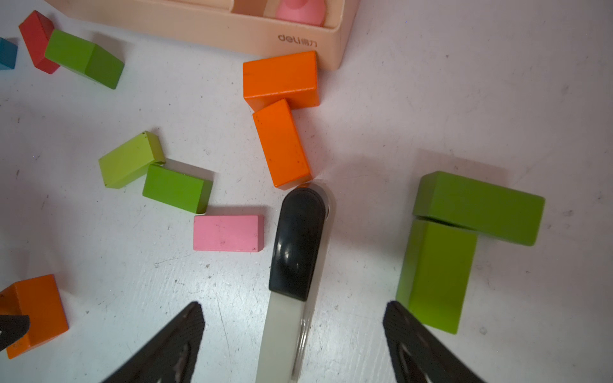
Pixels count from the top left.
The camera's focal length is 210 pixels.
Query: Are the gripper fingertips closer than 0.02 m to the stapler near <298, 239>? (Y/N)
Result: N.
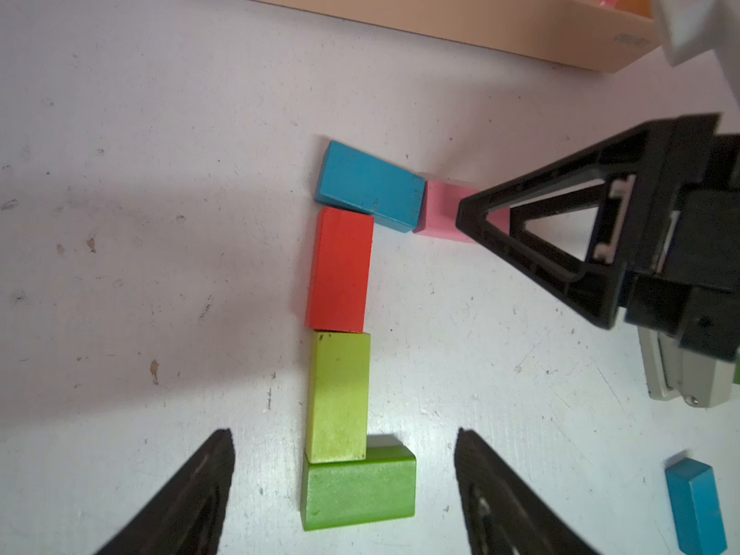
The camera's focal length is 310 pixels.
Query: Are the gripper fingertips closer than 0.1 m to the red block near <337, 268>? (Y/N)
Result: Y.
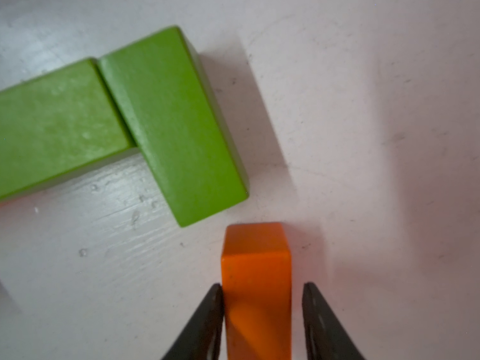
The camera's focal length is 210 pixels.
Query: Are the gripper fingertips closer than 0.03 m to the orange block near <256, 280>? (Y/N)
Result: Y.
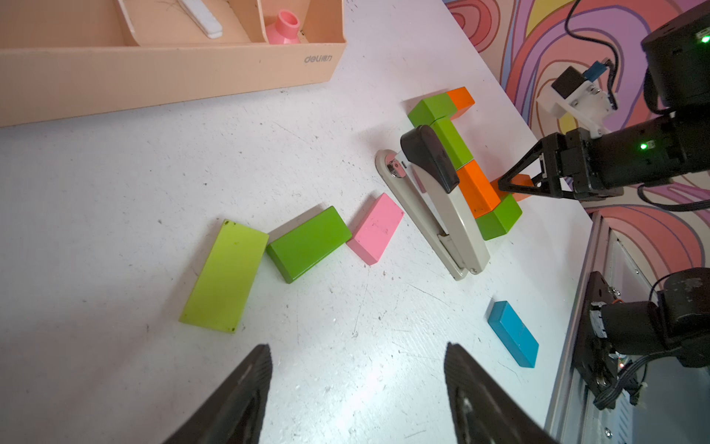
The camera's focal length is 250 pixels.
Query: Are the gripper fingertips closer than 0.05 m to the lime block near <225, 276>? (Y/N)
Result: N.
